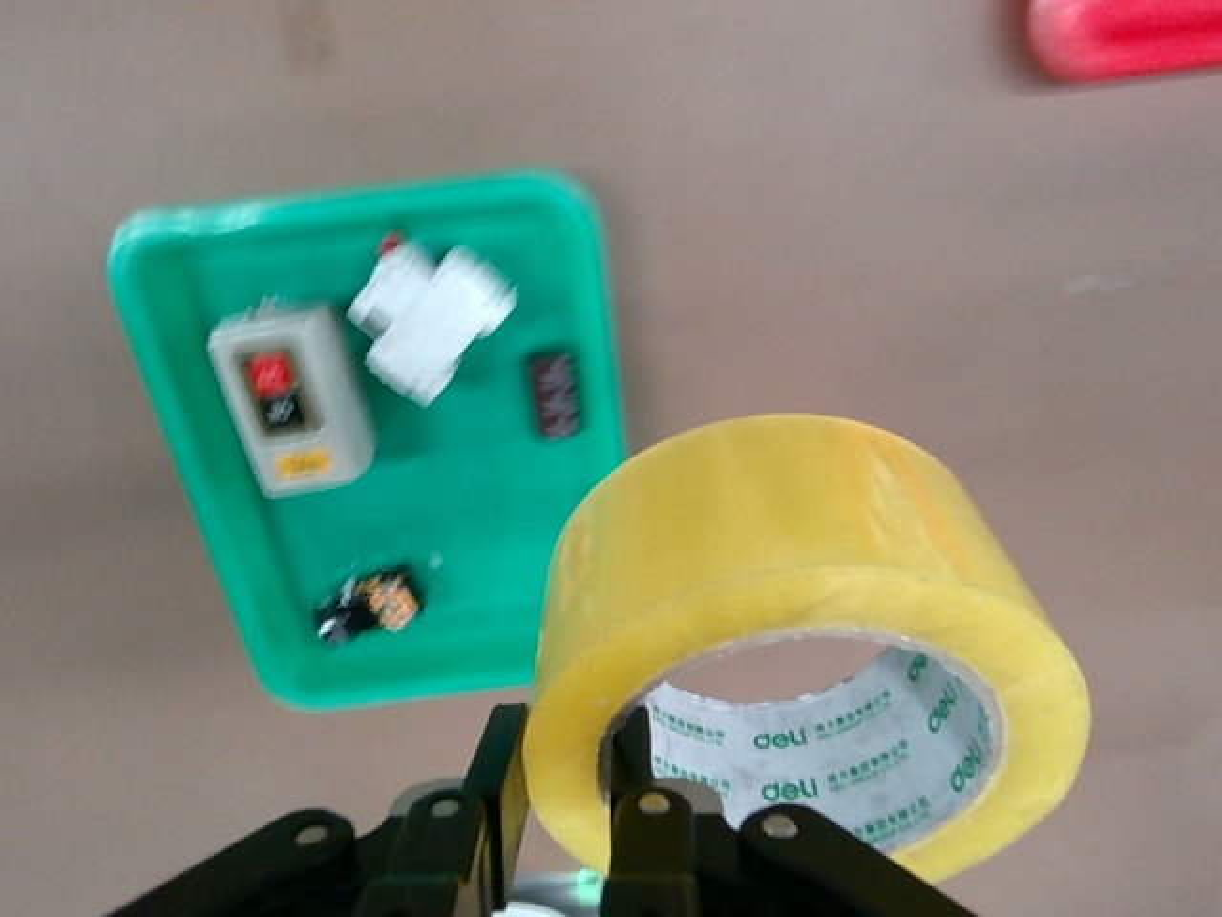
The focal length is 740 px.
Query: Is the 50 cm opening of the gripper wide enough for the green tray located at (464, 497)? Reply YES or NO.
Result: YES.
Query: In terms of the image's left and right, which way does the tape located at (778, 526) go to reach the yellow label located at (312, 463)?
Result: Left.
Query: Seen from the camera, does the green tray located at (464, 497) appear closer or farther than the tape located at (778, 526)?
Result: Farther.
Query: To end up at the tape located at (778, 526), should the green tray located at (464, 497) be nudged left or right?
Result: Right.
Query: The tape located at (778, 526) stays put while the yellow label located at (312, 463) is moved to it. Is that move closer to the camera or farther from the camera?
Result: Closer.
